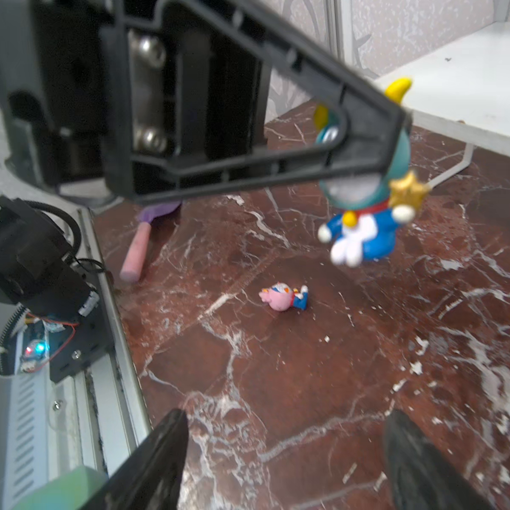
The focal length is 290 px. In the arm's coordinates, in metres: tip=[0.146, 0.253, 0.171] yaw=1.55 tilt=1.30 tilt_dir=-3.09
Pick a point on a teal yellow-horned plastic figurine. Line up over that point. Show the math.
Teal yellow-horned plastic figurine: pixel (381, 200)
Where the gripper would land: (334, 508)
Offset right in the image: about 0.044 m
Offset up in the image: about 0.040 m
Image right, in the arm's axes = (cos(yaw), sin(yaw)) = (cos(1.55), sin(1.55)) = (0.021, 1.000)
Image up, in the arm's axes = (-sin(yaw), cos(yaw)) = (-1.000, 0.021)
Move = offset right * image right + offset up * image up = 0.044 * (0.021, 1.000) + 0.040 * (-1.000, 0.021) = (-0.039, 0.045) m
New position = tip + move = (0.146, 0.253) + (-0.039, 0.045) = (0.107, 0.298) m
Distance to move = sqrt((-0.039)^2 + 0.045^2) = 0.060 m
Lined up to begin with (within 0.02 m)? 0.060 >= 0.02, so no
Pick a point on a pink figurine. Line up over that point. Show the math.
Pink figurine: pixel (282, 298)
Where the gripper would land: (334, 508)
Offset right in the image: about -0.029 m
Offset up in the image: about 0.162 m
Image right, in the arm's axes = (cos(yaw), sin(yaw)) = (cos(1.55), sin(1.55)) = (0.021, 1.000)
Image up, in the arm's axes = (-sin(yaw), cos(yaw)) = (-1.000, 0.021)
Move = offset right * image right + offset up * image up = -0.029 * (0.021, 1.000) + 0.162 * (-1.000, 0.021) = (-0.163, -0.026) m
New position = tip + move = (0.146, 0.253) + (-0.163, -0.026) = (-0.017, 0.227) m
Distance to move = sqrt((-0.163)^2 + (-0.026)^2) = 0.165 m
Lined up to begin with (within 0.02 m)? 0.165 >= 0.02, so no
